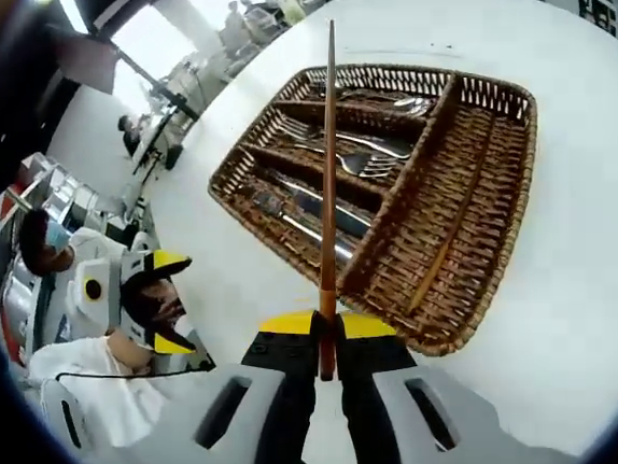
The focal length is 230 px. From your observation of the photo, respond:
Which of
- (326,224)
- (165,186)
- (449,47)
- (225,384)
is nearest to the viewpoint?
(225,384)

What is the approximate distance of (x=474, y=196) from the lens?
0.158 metres

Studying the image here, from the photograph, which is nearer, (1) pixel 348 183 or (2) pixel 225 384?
(2) pixel 225 384

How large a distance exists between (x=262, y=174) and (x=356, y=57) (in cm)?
29.7

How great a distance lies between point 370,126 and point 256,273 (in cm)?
21.5

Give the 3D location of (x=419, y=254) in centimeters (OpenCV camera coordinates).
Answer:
(9.0, 2.0, 17.2)

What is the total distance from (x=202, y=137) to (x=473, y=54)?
66.7 cm

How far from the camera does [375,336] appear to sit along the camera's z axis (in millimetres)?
81

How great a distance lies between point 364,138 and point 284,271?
175 millimetres

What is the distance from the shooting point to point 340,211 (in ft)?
0.725

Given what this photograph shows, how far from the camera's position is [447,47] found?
23.5 cm

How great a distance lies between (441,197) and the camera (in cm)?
17.4

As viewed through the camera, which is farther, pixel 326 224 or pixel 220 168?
pixel 220 168

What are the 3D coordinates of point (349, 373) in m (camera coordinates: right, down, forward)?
(0.013, 0.047, 0.065)

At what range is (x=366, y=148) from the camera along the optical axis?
0.775 feet

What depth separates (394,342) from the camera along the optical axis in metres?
0.075

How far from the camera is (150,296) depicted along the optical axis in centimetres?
24.8

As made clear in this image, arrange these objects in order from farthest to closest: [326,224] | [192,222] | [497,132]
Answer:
[192,222] > [497,132] > [326,224]

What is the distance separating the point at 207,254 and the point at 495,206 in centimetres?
37.5

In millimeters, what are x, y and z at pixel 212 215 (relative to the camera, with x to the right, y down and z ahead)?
(-165, -26, 366)

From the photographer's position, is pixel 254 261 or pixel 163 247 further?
pixel 163 247

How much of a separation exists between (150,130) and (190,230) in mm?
652

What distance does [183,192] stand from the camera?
480 mm
